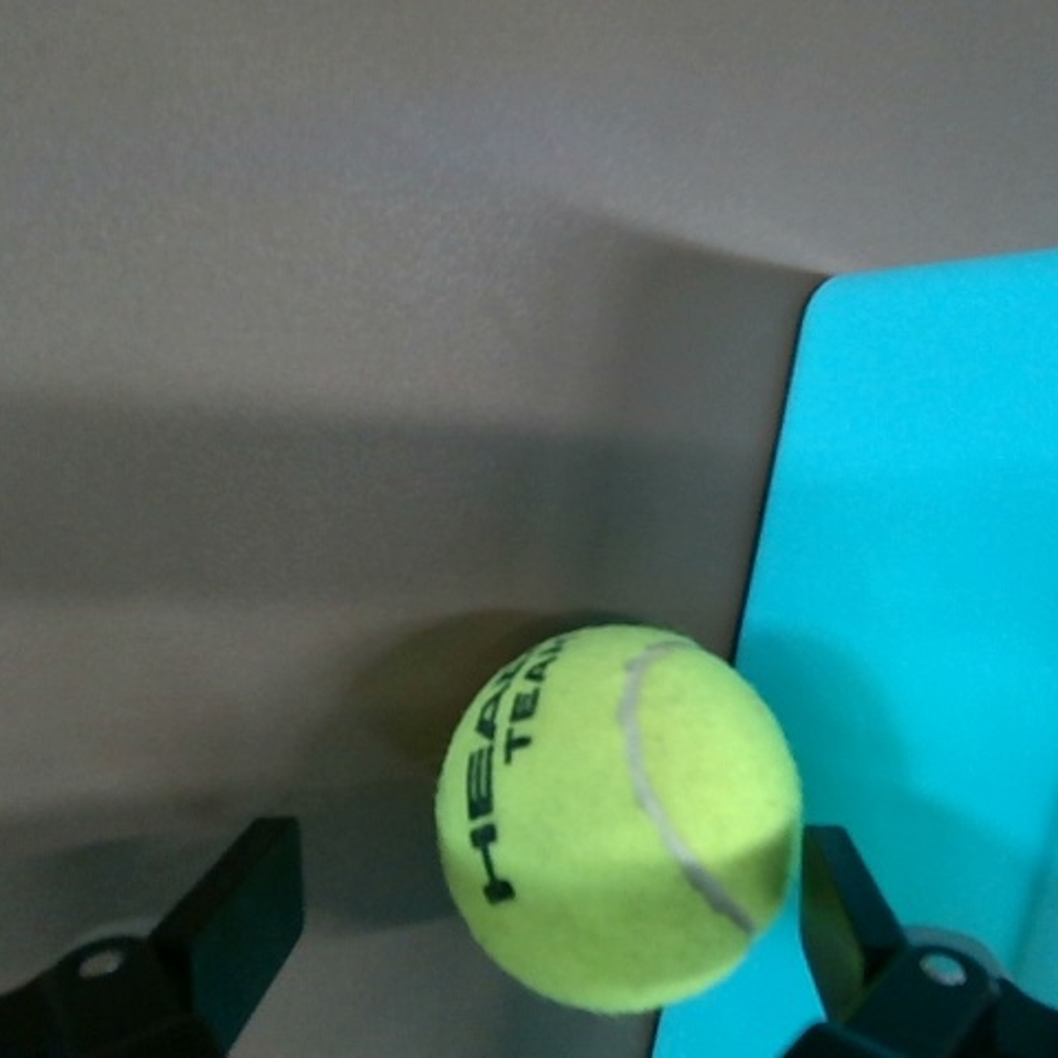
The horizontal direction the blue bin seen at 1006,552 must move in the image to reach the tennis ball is left.
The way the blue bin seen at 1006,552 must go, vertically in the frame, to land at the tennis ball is down.
